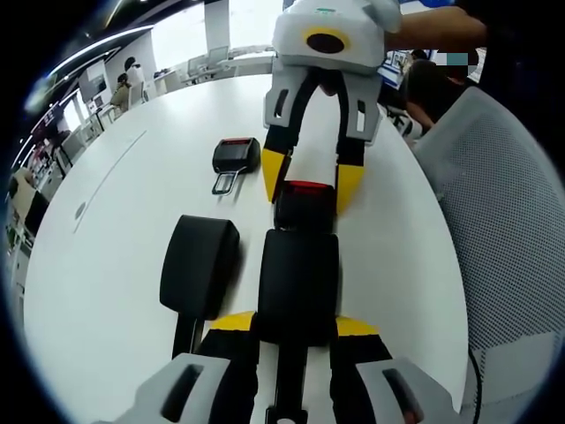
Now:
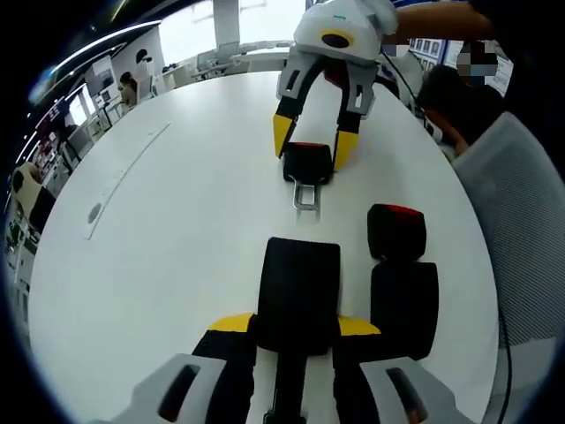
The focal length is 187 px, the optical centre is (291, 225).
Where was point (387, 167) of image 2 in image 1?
[324, 151]
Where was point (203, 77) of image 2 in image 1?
[193, 82]
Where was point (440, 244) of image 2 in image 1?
[378, 223]
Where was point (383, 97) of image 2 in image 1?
hidden
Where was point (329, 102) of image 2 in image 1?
hidden
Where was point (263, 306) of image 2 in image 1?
on the gripper
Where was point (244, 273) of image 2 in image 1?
hidden
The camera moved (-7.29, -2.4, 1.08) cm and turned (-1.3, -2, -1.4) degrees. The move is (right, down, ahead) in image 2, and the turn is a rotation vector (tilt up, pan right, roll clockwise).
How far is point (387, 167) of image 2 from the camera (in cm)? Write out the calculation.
Match in image 1: (324, 151)
Lens distortion: too large to triangulate
Estimated depth ≈ 21.4 cm
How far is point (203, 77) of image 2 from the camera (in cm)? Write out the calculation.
Match in image 1: (193, 82)
Lens distortion: too large to triangulate
Estimated depth ≈ 266.7 cm
